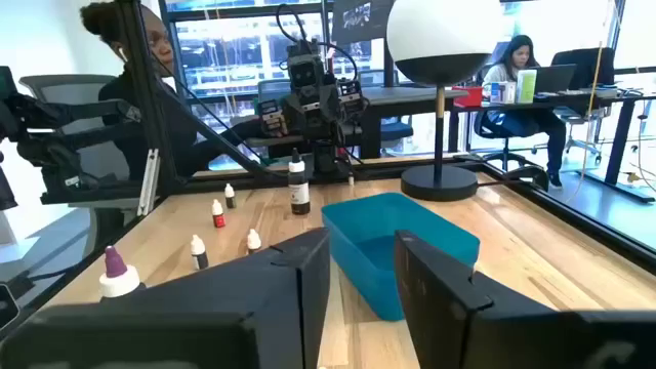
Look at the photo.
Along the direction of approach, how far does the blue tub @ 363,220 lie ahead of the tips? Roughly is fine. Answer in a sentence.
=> Counting only the direction the gripper points, the blue tub @ 363,220 is ahead of the jaw tips by 339mm.
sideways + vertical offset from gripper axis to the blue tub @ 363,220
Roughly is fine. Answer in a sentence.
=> In the gripper frame, pointing the fingers straight at the blue tub @ 363,220 calls for a shift of 30mm to the right and 161mm down.
